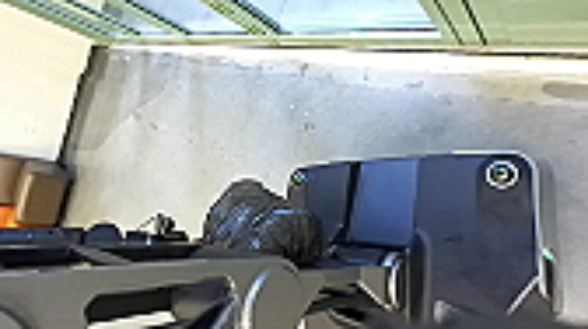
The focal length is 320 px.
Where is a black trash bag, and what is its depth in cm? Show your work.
Location: (253, 222)
Edge pixels: (211, 208), (321, 230)
Apparent span = √((321 − 211)² + (230 − 208)²) = 112 px
Actual span ≈ 25.3 cm
Depth = focal length × actual span / apparent span = 320 × 25.3 / 112 = 72.3 cm
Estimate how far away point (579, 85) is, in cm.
74.9
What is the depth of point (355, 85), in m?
1.174
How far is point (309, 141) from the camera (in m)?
1.270
